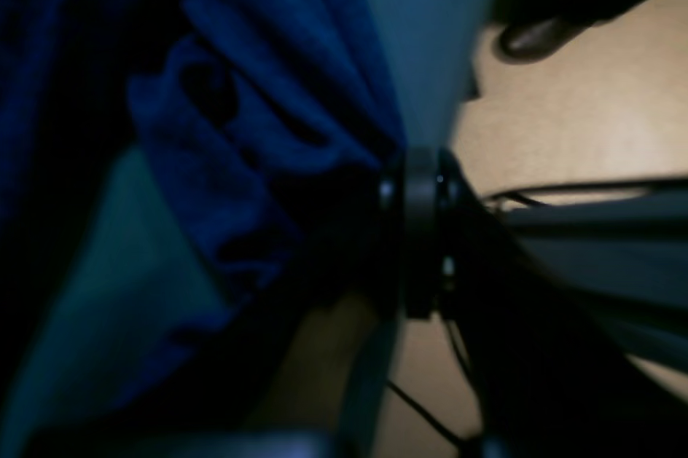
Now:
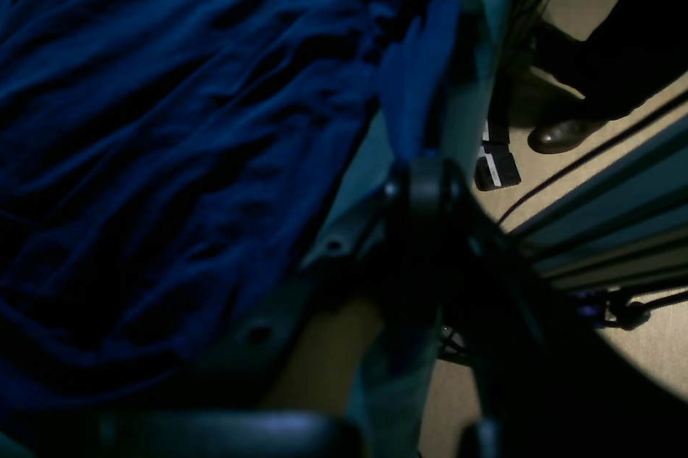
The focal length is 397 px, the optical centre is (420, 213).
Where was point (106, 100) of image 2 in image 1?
out of view
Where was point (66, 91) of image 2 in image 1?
out of view
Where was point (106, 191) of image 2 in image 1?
out of view
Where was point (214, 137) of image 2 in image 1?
out of view
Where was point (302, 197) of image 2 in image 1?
out of view
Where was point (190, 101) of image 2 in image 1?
out of view
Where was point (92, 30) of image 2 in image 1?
out of view
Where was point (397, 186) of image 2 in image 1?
on the gripper
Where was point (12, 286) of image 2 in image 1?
out of view
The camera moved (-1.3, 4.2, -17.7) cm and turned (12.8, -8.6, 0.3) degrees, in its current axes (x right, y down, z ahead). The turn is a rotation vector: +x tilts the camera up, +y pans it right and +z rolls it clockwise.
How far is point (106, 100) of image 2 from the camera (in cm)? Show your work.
Match in image 1: out of view, so can't triangulate
Depth ~ 29.1 cm
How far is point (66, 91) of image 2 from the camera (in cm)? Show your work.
Match in image 1: out of view, so can't triangulate
Depth ~ 28.9 cm
